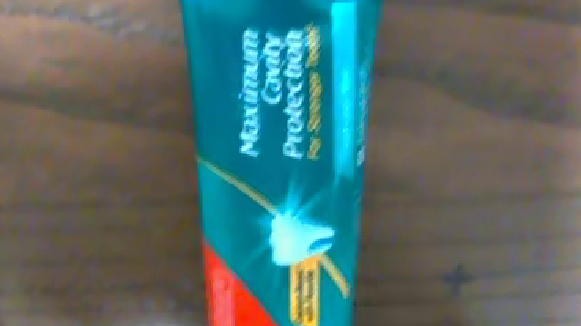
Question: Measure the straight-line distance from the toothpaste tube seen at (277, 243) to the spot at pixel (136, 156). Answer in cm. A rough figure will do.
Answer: Best guess: 3 centimetres.

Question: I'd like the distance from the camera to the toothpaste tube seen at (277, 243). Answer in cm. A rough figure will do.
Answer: About 8 centimetres from the camera.

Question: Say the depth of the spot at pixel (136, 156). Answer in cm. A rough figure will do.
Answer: The spot at pixel (136, 156) sits about 9 centimetres away.

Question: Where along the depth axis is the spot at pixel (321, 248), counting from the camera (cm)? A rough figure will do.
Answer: Somewhere near 8 centimetres.

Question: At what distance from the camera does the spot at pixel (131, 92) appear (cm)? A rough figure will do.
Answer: The camera is 9 centimetres from the spot at pixel (131, 92).

